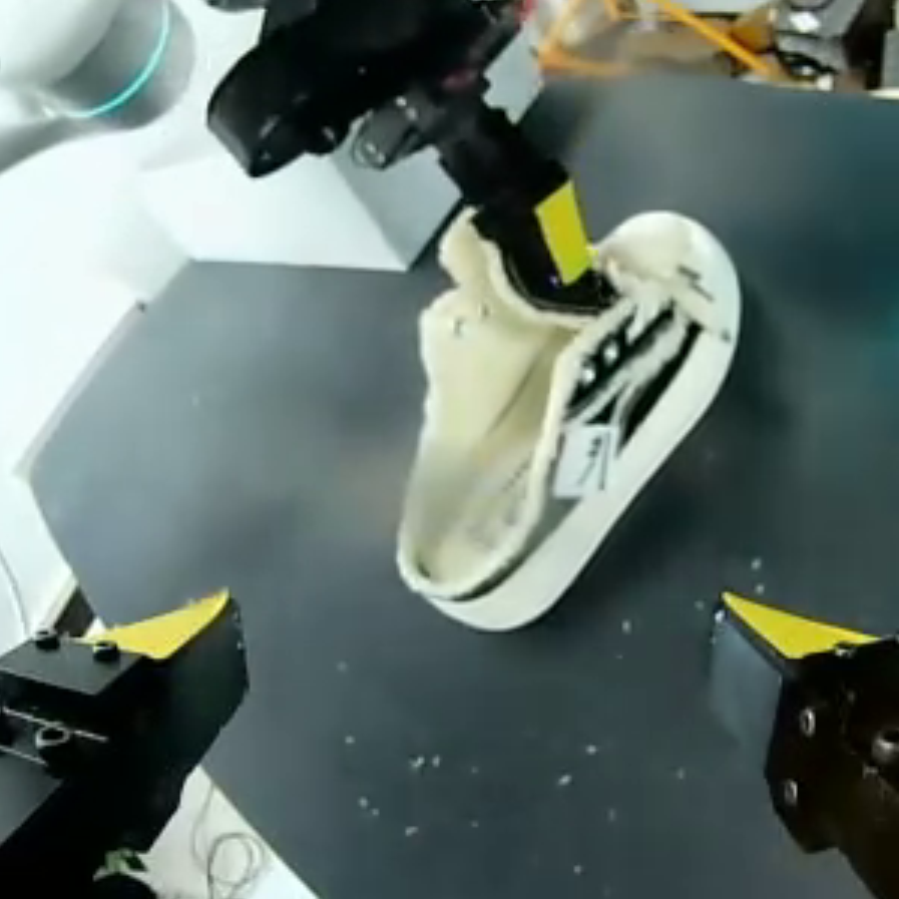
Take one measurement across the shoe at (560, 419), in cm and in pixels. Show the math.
True span: about 13.5 cm
Edges: (422, 405), (688, 432)
Span in the image = sqrt((688 - 422)^2 + (432 - 405)^2) = 267 px
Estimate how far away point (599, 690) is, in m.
0.265
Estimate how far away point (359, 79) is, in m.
0.212
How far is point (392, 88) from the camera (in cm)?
23.2
